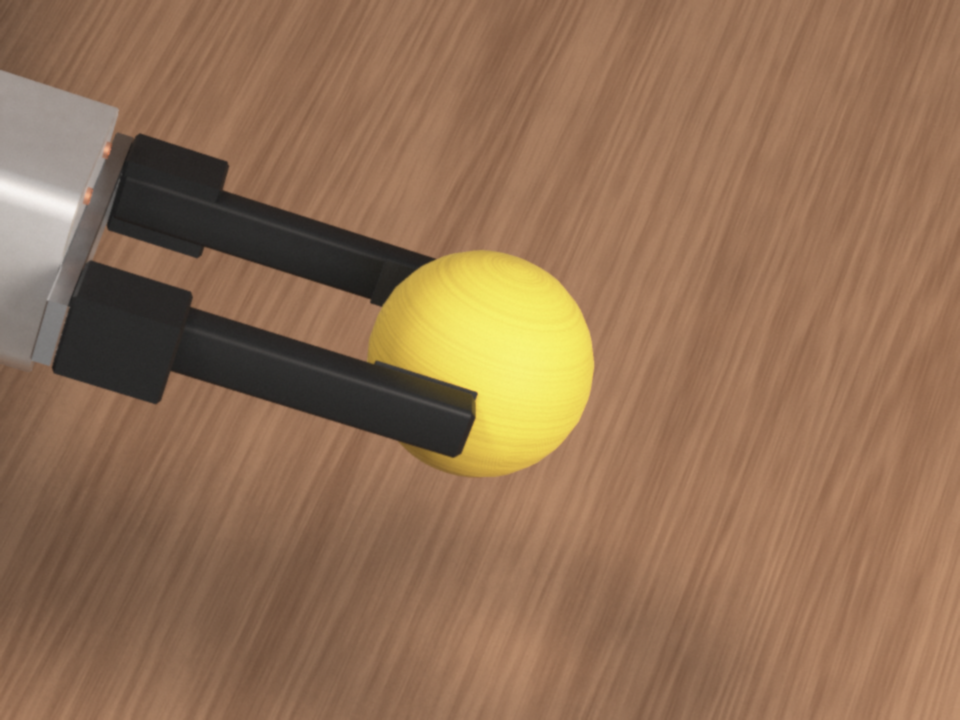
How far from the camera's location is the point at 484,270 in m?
0.628

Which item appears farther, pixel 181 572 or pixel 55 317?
pixel 181 572

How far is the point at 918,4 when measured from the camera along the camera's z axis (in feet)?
3.497

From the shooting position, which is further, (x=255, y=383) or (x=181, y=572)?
(x=181, y=572)

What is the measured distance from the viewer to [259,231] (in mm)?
666

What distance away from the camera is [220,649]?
2.974 ft

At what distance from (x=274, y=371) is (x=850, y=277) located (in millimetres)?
455

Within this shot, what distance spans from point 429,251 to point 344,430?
9.8cm

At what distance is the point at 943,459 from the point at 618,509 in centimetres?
14.2

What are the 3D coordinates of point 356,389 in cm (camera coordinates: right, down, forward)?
(-3.4, 0.8, 59.8)

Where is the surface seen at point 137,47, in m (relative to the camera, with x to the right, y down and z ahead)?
(-0.165, -0.150, 1.059)

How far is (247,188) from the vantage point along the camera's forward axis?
3.341ft

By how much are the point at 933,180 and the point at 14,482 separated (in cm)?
43.7

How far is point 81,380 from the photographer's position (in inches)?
23.02

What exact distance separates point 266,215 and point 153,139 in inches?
1.73

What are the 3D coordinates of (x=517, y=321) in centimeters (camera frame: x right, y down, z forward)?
(1.1, -1.1, 61.9)

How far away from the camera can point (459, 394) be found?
0.609m

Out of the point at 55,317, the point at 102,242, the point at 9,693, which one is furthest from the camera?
the point at 102,242

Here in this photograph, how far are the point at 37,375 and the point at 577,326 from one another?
0.406m

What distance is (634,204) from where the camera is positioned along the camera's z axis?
101.1 centimetres

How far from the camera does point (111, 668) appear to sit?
2.963 feet

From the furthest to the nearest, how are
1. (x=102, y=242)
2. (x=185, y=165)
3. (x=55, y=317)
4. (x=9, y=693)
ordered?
(x=102, y=242), (x=9, y=693), (x=185, y=165), (x=55, y=317)
